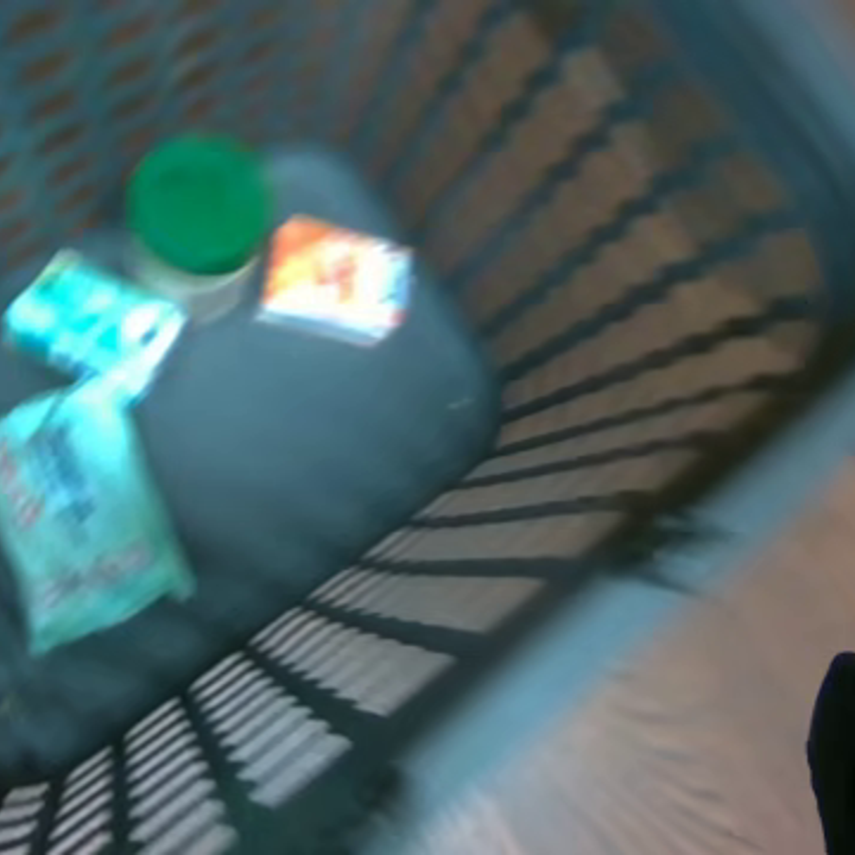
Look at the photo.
If I wanted my jaws lined up with the round green lid at 198,193, how far would I slide sideways?
Left by 2.9 inches.
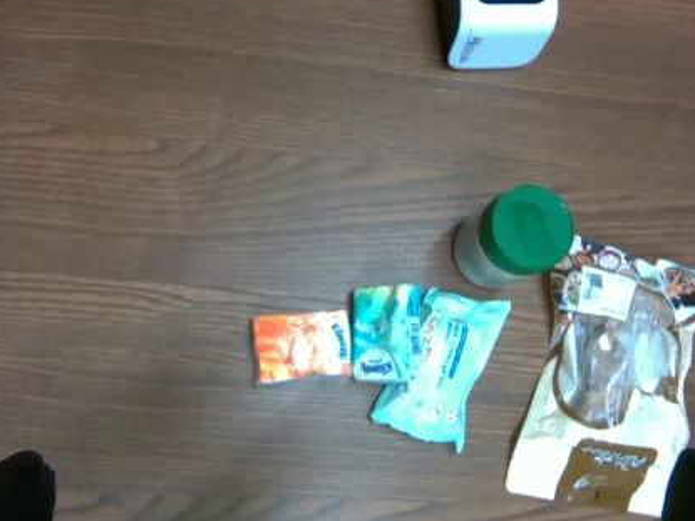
If I wanted my jaws lined up with the jar at 513,240, how far would I slide sideways?
Right by 4.9 inches.
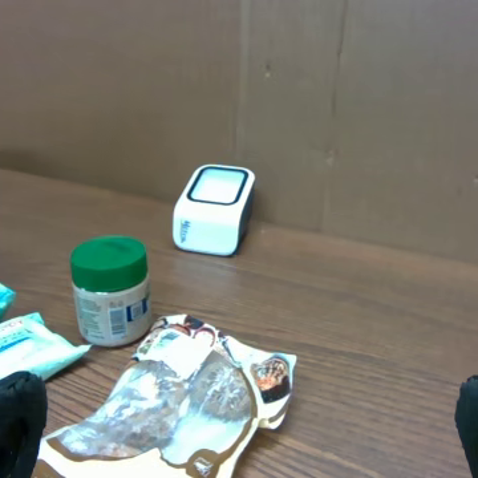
If I wanted my jaws lined up with the packet at 16,347, how far would I slide sideways?
Left by 7.6 inches.
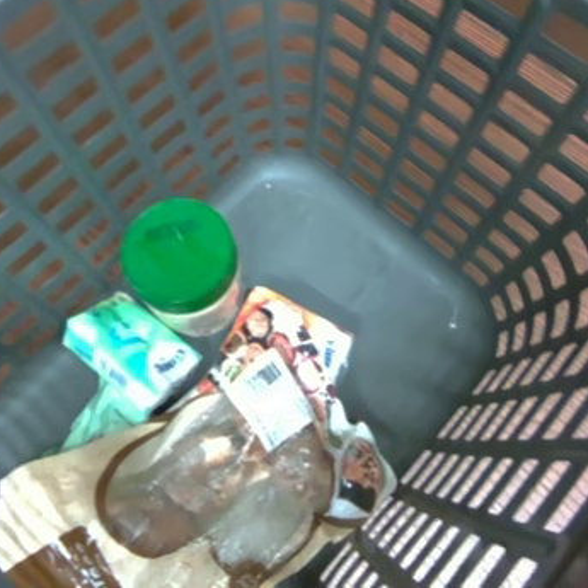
If I wanted my jaws lined up with the white label at 263,392, how far would I slide sideways?
Left by 0.6 inches.
